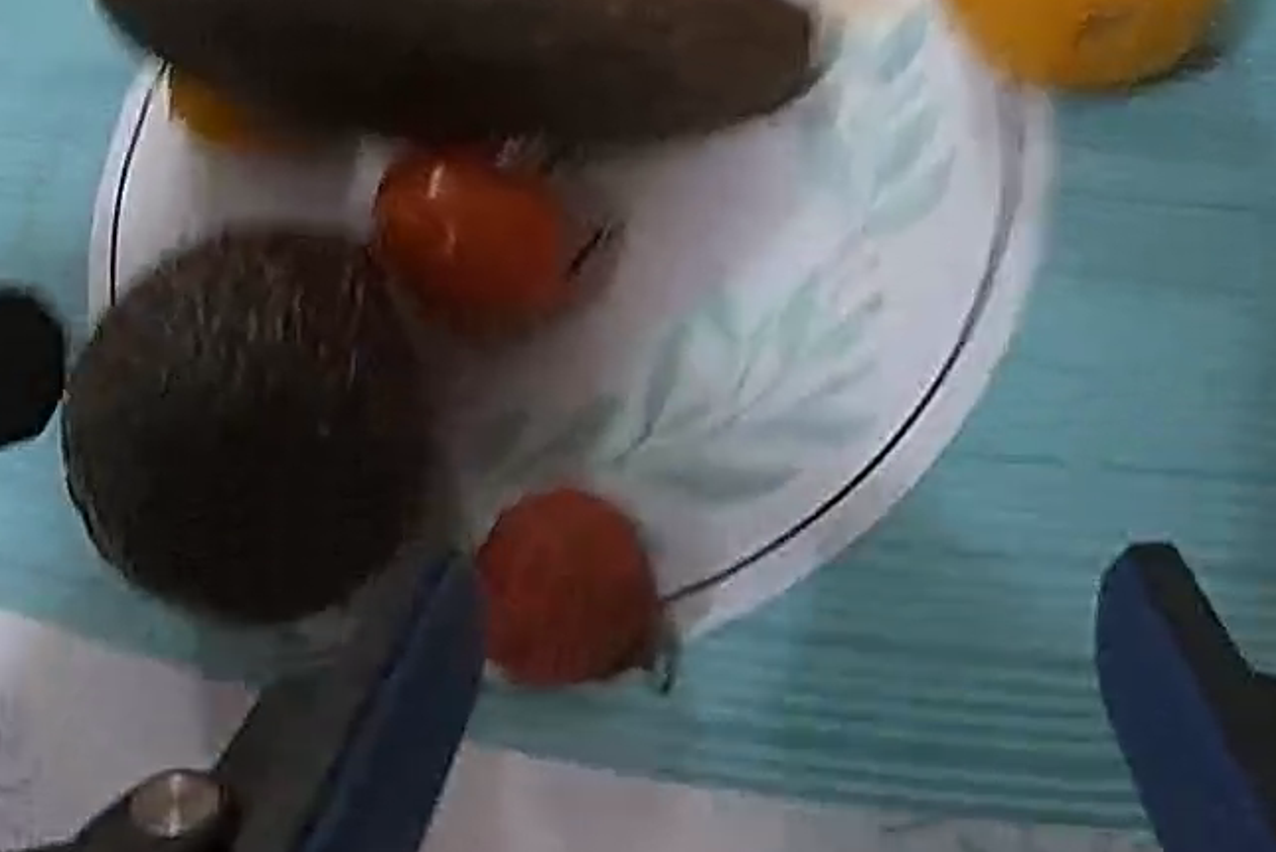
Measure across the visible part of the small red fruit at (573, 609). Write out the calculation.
Real size ~ 3.1 cm
Edges: (556, 486), (584, 684)
Apparent size = sqrt((584 - 556)**2 + (684 - 486)**2) = 200 px
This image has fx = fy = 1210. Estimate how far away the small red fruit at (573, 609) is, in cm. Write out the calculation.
Distance from the camera = focal length * real size / apparent size = 1210 * 3.1 / 200 = 18.8 cm
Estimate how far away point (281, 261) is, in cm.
17.9
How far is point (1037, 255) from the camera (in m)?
0.21
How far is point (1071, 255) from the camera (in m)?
0.21
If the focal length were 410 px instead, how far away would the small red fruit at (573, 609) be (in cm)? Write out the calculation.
Distance from the camera = focal length * real size / apparent size = 410 * 3.1 / 200 = 6.4 cm
